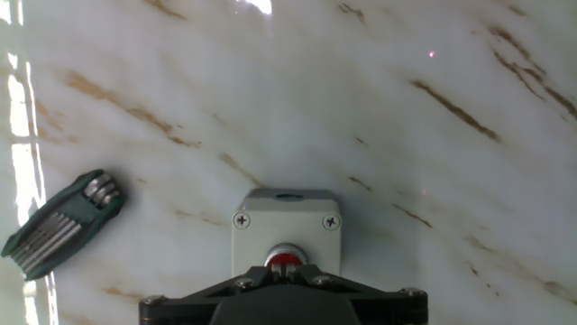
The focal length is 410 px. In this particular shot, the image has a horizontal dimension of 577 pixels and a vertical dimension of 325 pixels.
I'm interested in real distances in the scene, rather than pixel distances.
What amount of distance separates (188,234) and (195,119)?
0.099 m

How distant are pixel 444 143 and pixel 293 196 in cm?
13.6

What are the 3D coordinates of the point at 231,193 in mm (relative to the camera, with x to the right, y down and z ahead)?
(-52, 30, 351)

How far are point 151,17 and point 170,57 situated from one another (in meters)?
0.037

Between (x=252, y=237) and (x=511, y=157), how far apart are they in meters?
0.227

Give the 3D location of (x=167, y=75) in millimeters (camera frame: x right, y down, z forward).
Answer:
(-106, -71, 348)

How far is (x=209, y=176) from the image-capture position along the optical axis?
35.1cm

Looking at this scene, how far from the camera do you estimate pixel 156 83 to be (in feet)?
1.145

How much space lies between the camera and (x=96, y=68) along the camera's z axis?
1.149 ft

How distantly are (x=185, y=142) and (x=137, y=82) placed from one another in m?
0.065

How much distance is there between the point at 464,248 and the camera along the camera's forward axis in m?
0.347

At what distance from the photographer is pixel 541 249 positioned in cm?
34.4

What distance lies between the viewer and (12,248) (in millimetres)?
338

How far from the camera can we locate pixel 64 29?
349 millimetres

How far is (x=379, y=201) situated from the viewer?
13.67 inches

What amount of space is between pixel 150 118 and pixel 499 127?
0.294 metres

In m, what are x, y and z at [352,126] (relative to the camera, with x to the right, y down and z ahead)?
(0.052, -0.027, 0.345)

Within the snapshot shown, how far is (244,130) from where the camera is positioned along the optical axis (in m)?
0.348
